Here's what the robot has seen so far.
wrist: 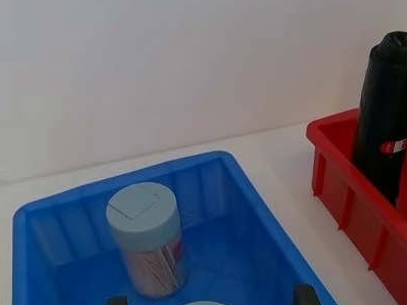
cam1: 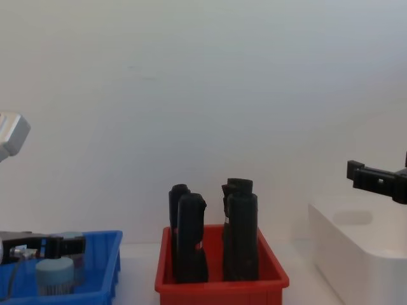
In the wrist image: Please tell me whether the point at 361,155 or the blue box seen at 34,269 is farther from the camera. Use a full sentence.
Of the point at 361,155 and the blue box seen at 34,269, the more remote from the camera is the point at 361,155.
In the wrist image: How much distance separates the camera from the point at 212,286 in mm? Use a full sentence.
The photo places the point at 212,286 at a depth of 311 millimeters.
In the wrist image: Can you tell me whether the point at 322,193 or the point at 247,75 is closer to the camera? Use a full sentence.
Looking at the point at 322,193 and the point at 247,75, what sits nearer the lens is the point at 322,193.
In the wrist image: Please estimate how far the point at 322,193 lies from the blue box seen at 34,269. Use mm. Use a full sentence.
In the real scene, the point at 322,193 and the blue box seen at 34,269 are separated by 259 millimeters, point to point.
